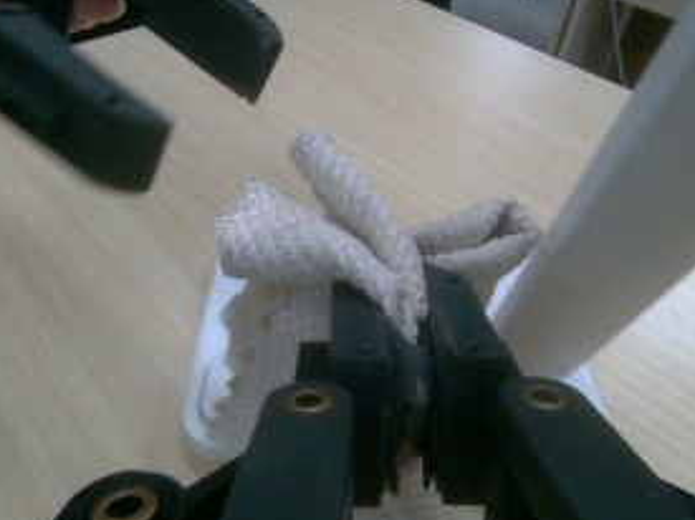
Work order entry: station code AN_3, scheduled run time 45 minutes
Need to know the nearer one: point 198,359 or the beige cloth located at 367,258.

the beige cloth located at 367,258

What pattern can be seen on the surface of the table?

Light wood grain

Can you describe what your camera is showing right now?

My dark gripper is pinching a beige textured cloth above a white object on a light wooden table, with another dark gripper at the upper left and a thick white bar on the right.

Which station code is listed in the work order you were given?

The station code listed is AN_3.

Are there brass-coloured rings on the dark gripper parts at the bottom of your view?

Yes, there are.

